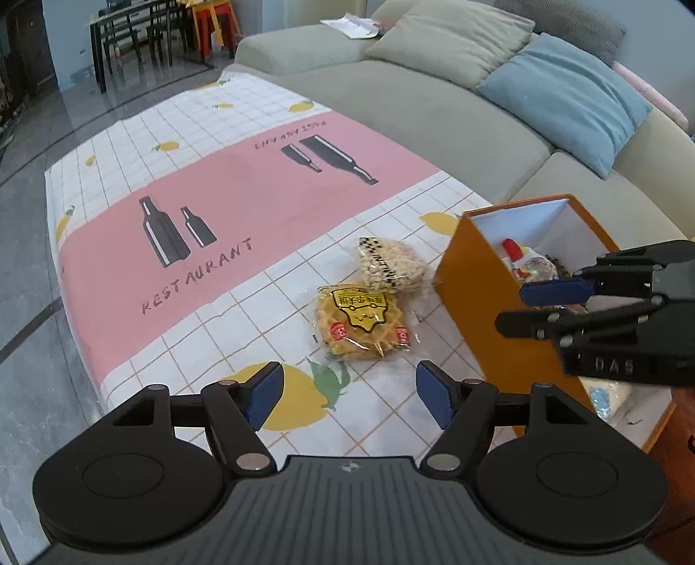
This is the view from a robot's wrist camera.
Which is the more distant of the grey sofa at (x=417, y=109) and the yellow waffle pack at (x=361, y=322)?
A: the grey sofa
B: the yellow waffle pack
-> A: the grey sofa
The pale puffed-snack pack at (x=389, y=263) — depth?
A: 5.9 cm
B: 34.8 cm
C: 10.7 cm
D: 19.3 cm
-> B: 34.8 cm
Tell me the distance from the viewpoint to the blue cushion at (x=565, y=96).
A: 242.8 cm
B: 120.3 cm
C: 59.6 cm
-> C: 59.6 cm
Quick check: how far is the surface at (x=393, y=306) from the pale puffed-snack pack at (x=389, y=263)?
A: 9.2 cm
B: 4.7 cm
-> B: 4.7 cm
19 cm — is the surface at (x=91, y=244) closer than that to the camera?
A: Yes
B: No
-> B: No
Compute the depth difference, the surface at (x=393, y=306) minus the surface at (x=498, y=309).
A: 1.2 cm
B: 5.6 cm
C: 2.6 cm
-> B: 5.6 cm
I need the actual distance from the yellow waffle pack at (x=361, y=322) to the blue cushion at (x=565, y=96), not the on-screen one.
A: 82.7 cm
B: 137.9 cm
-> A: 82.7 cm
What's the depth to the surface at (x=623, y=260)?
A: 15.9 cm
B: 7.7 cm
C: 3.8 cm
-> A: 15.9 cm
